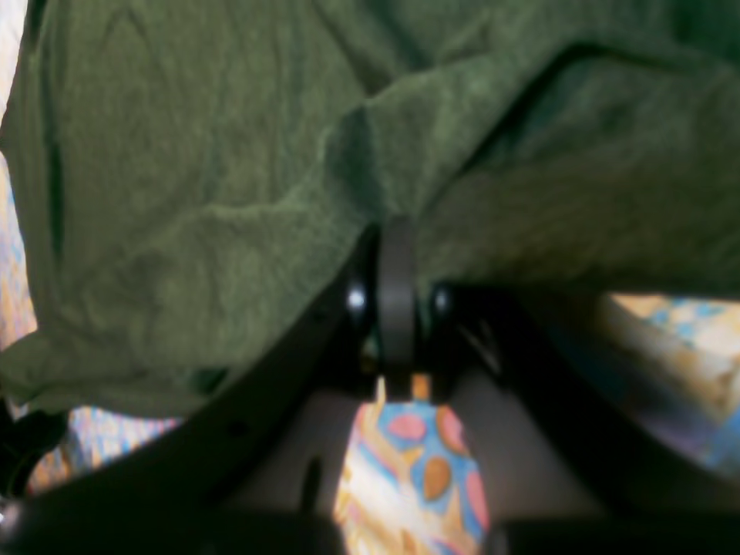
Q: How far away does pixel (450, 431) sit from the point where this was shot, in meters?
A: around 0.123 m
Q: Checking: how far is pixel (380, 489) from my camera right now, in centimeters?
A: around 14.7 cm
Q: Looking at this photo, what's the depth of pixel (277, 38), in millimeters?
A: around 159 mm
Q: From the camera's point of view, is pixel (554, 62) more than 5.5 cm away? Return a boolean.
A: true
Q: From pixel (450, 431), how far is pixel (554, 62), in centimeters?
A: around 9.9 cm
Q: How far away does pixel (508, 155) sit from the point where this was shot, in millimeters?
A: around 97 mm
